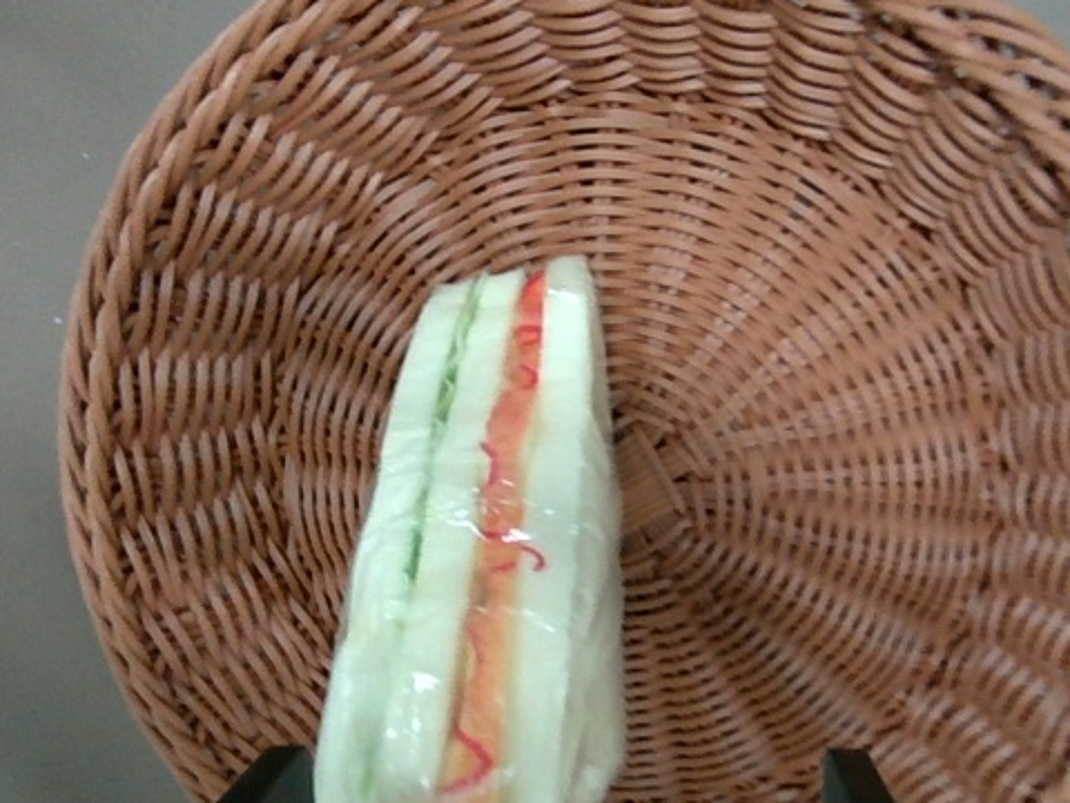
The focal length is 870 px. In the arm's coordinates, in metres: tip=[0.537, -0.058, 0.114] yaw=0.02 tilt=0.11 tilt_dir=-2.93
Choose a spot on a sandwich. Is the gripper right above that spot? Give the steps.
Sandwich: at (478, 663)
Where the gripper would land: (588, 723)
Offset right in the image: about -0.021 m
Offset up in the image: about 0.015 m
Image right, in the arm's axes = (cos(yaw), sin(yaw)) = (cos(0.02), sin(0.02)) = (1.000, 0.020)
Image up, in the arm's axes = (-sin(yaw), cos(yaw)) = (-0.020, 1.000)
Move = offset right * image right + offset up * image up = -0.021 * (1.000, 0.020) + 0.015 * (-0.020, 1.000) = (-0.021, 0.015) m
Target = tip + move = (0.537, -0.058) + (-0.021, 0.015) = (0.516, -0.043) m
Distance to move = sqrt((-0.021)^2 + 0.015^2) = 0.026 m
Lined up (within 0.02 m)? 0.026 >= 0.02, so no
